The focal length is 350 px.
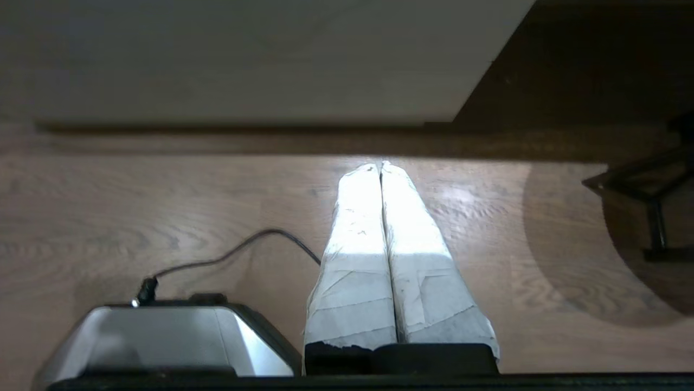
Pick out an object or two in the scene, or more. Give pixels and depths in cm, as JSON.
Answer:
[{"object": "cabinet", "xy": [243, 60], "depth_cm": 55.3}]

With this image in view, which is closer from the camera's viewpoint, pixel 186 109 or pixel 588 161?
pixel 186 109

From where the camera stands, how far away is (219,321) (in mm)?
574

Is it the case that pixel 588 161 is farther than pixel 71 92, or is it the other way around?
pixel 588 161

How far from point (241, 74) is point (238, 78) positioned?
0.016 m

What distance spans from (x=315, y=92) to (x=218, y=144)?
1.177 ft

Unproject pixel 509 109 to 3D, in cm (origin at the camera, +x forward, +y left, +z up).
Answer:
(88.6, -41.4, 22.9)

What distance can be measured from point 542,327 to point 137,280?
96.0cm

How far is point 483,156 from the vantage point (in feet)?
2.842

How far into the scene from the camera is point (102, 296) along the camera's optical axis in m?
0.835

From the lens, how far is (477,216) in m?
0.840

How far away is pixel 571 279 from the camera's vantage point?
813 mm

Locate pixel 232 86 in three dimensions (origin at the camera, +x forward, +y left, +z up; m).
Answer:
(0.643, 0.214, 0.208)

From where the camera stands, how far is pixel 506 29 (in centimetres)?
46.7

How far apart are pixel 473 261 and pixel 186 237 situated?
69.5cm

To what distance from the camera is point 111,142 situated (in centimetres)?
90.6

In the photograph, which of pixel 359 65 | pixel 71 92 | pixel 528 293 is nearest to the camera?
pixel 359 65

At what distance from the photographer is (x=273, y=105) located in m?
0.725
